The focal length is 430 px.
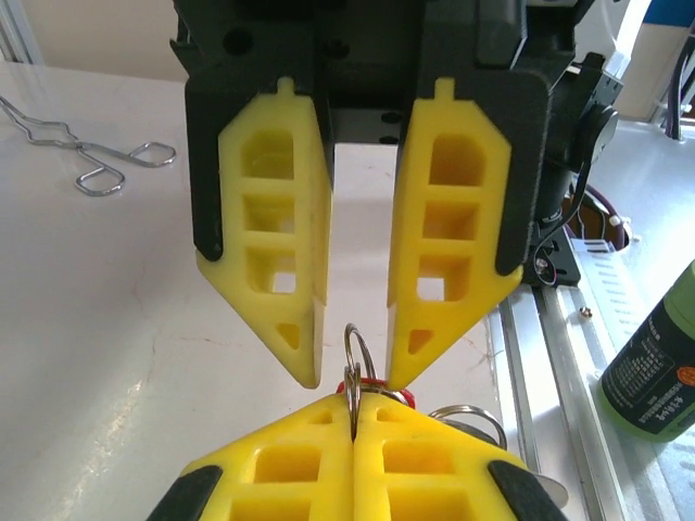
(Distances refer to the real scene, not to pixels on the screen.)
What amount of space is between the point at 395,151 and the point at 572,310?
0.878 feet

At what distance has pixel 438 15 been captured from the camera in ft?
0.256

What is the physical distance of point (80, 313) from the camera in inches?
11.74

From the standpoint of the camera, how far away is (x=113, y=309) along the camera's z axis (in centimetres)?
30.2

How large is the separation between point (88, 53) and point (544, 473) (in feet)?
2.794

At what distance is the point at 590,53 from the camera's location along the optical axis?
0.294 metres

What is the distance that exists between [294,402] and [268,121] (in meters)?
0.210

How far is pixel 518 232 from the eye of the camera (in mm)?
84

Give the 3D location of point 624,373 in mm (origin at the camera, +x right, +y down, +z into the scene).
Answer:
(159, 66, 243)

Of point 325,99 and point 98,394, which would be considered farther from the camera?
point 98,394

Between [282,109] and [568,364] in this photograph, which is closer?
[282,109]

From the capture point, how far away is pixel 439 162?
0.087 meters

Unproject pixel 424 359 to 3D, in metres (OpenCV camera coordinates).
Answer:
(0.016, 0.021, 0.091)

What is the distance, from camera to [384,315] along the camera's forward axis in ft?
1.031

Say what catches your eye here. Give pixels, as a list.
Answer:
- silver split keyring [357, 345]

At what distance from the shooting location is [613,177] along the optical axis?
0.493 metres

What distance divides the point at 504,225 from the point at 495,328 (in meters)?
0.247

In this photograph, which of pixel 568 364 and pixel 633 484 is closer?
pixel 633 484
